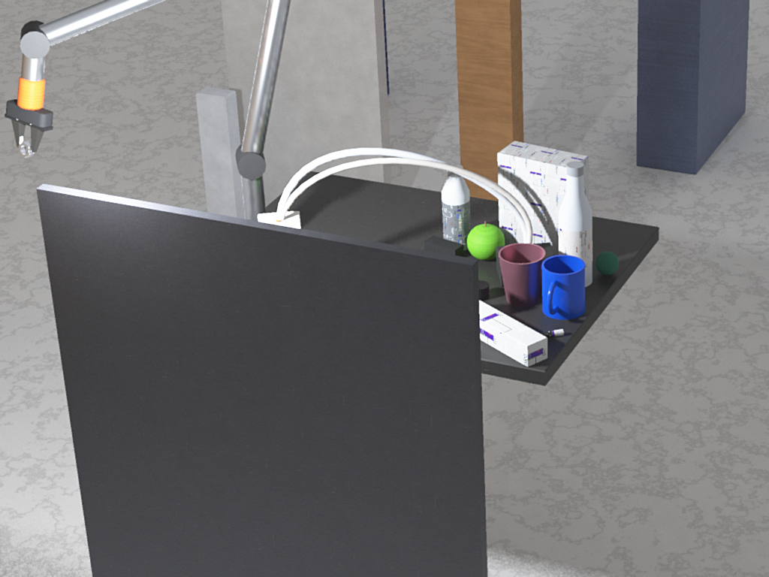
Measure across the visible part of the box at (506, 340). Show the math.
True size ≈ 5.8 cm
Endpoints: (501, 351), (517, 321)
Apparent size = sqrt((517 - 501)^2 + (351 - 321)^2) = 34 px
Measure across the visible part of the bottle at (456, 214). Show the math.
True size ≈ 13.4 cm
Endpoints: (455, 172), (457, 241)
Apparent size = sqrt((457 - 455)^2 + (241 - 172)^2) = 69 px
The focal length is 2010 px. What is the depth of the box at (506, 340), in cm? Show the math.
Depth = focal length * true size / apparent size = 2010 * 5.8 / 34 = 342.9 cm
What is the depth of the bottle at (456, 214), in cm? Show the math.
Depth = focal length * true size / apparent size = 2010 * 13.4 / 69 = 390.3 cm
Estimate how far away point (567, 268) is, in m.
3.55
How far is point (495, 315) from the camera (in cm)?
345.4
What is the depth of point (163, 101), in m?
6.54
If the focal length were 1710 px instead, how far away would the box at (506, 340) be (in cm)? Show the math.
Depth = focal length * true size / apparent size = 1710 * 5.8 / 34 = 291.7 cm
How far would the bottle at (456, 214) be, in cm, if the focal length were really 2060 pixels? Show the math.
Depth = focal length * true size / apparent size = 2060 * 13.4 / 69 = 400.1 cm
